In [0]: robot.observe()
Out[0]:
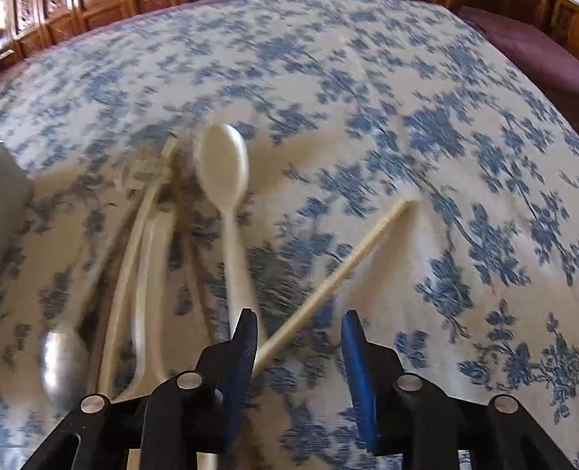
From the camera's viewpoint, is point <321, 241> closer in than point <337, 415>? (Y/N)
N.
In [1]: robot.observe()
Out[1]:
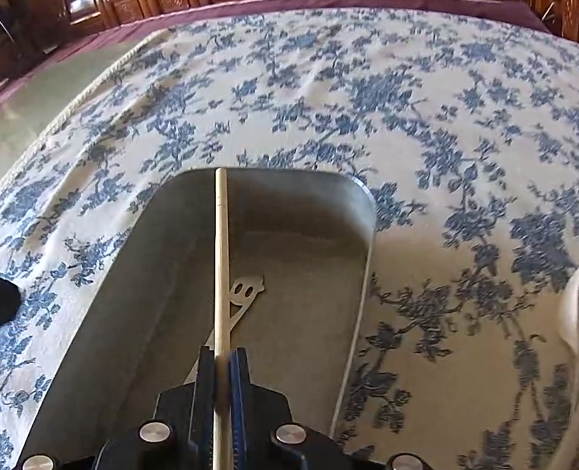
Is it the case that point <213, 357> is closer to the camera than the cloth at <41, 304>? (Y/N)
Y.
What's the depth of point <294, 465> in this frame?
7.0 cm.
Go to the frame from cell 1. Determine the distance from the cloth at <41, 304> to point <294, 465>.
24.8 cm.
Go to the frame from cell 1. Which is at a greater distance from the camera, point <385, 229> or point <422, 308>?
Point <385, 229>.
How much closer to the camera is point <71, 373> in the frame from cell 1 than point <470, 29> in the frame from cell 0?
26.5 cm.
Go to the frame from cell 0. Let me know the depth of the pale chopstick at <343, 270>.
16.6 cm.
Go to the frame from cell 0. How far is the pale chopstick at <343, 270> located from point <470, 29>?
52.1 cm.
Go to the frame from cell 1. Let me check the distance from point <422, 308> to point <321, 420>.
8.0 cm.
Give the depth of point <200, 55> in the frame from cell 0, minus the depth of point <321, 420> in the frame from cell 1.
17.9 cm.
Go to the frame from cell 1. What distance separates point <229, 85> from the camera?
39.1 cm.
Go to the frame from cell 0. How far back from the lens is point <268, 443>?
11.9 cm.
